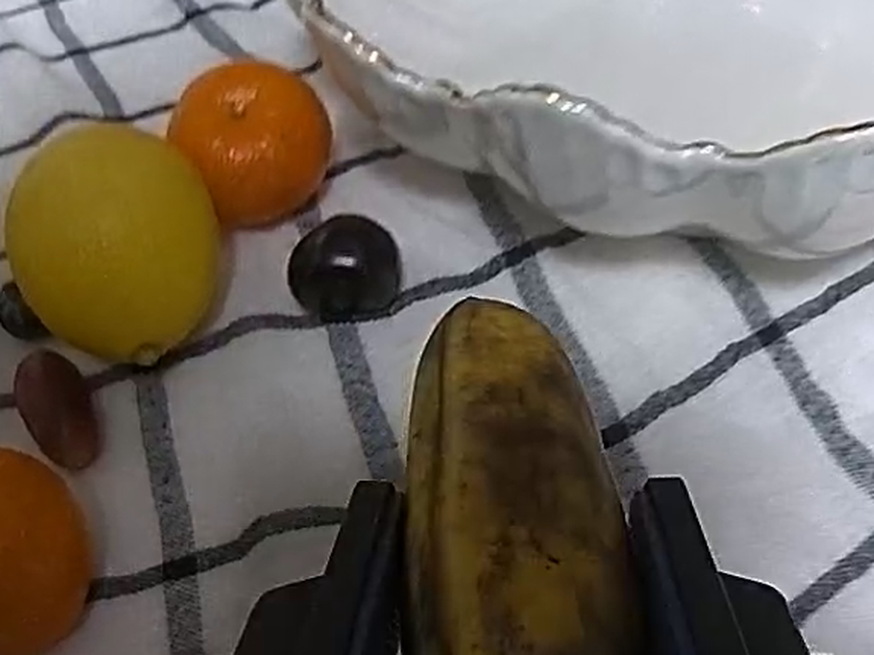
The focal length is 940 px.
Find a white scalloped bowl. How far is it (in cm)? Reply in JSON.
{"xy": [716, 8], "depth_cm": 33.3}
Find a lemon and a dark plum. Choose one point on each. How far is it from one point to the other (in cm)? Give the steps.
Lemon: at (113, 243), depth: about 20.2 cm
Dark plum: at (340, 266), depth: about 22.7 cm
Difference in the image plane: about 5.0 cm
Depth difference = 22.7 - 20.2 = 2.5 cm
Straight-line distance = sqrt(difference in the image plane^2 + depth difference^2) = sqrt(5.0^2 + 2.5^2) = 5.6 cm
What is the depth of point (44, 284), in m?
0.203
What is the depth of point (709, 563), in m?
0.093
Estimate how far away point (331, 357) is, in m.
0.229
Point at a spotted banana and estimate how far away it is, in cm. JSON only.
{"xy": [519, 584], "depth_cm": 9.5}
